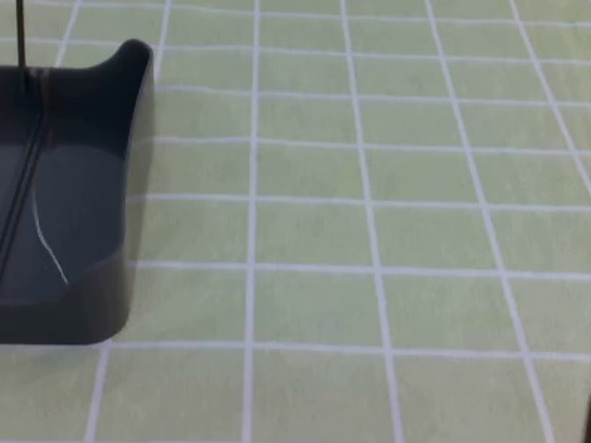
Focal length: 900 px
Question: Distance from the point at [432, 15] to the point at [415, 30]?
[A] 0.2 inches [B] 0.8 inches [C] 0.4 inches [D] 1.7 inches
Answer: [B]

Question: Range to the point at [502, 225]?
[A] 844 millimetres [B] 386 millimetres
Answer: [B]

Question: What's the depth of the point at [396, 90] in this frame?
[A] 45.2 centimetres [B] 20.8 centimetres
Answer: [A]

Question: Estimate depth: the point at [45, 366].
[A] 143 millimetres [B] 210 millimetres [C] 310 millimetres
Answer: [C]

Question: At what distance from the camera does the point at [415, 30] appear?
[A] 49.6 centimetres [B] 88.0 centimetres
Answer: [A]

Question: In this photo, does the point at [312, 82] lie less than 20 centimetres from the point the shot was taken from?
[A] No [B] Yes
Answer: [A]

